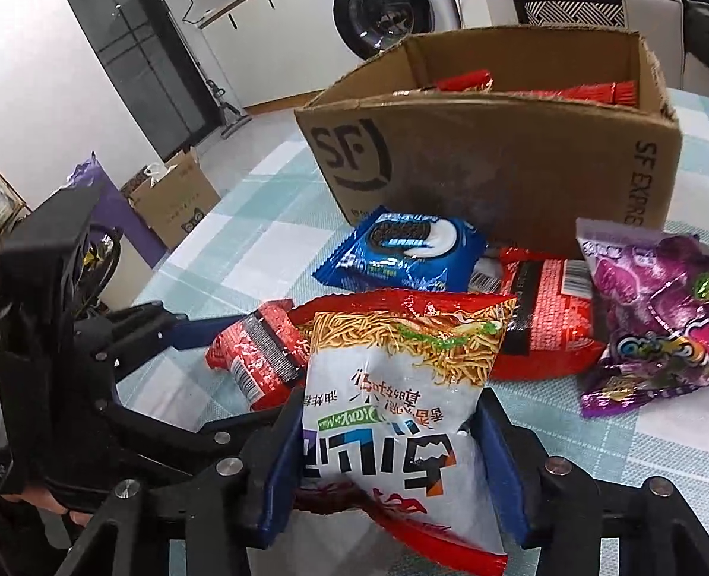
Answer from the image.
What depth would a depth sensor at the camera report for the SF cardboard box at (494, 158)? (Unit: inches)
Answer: 5.9
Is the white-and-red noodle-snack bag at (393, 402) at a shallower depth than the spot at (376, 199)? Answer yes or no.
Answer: yes
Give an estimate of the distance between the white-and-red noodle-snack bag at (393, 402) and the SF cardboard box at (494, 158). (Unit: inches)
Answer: 4.8
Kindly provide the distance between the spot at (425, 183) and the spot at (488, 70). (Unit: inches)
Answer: 6.2
